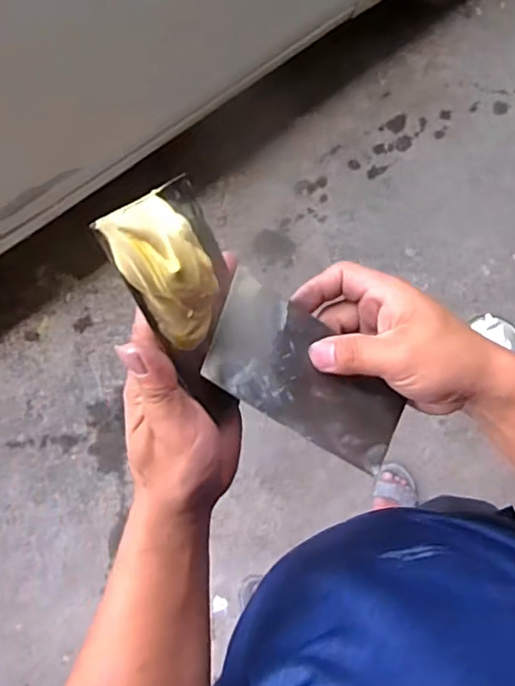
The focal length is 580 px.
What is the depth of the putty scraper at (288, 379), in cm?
35.8
